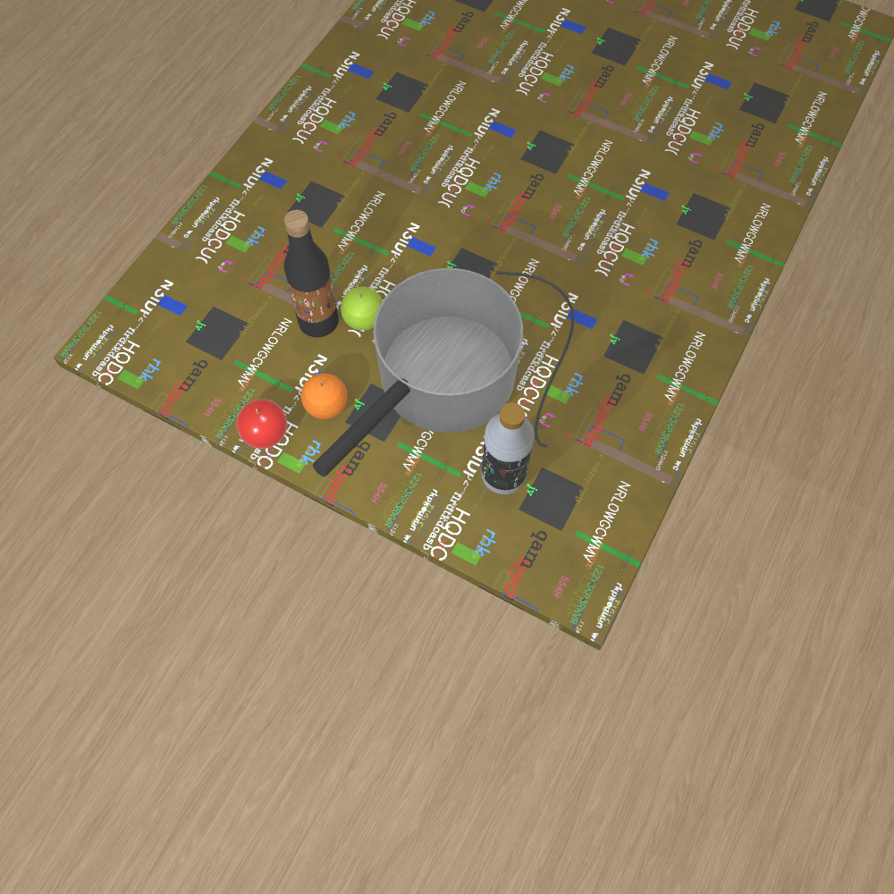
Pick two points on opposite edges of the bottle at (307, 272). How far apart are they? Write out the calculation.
True size ≈ 5.7 cm
Edge pixels: (286, 277), (329, 269)
Apparent size = √((329 − 286)² + (277 − 269)²) = 44 px
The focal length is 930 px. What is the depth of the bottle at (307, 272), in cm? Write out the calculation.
Depth = focal length × true size / apparent size = 930 × 5.7 / 44 = 120.5 cm
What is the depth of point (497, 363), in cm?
134.7
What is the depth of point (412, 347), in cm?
135.9
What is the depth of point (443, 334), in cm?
136.8
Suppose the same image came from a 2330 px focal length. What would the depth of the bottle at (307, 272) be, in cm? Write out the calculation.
Depth = focal length × true size / apparent size = 2330 × 5.7 / 44 = 301.8 cm
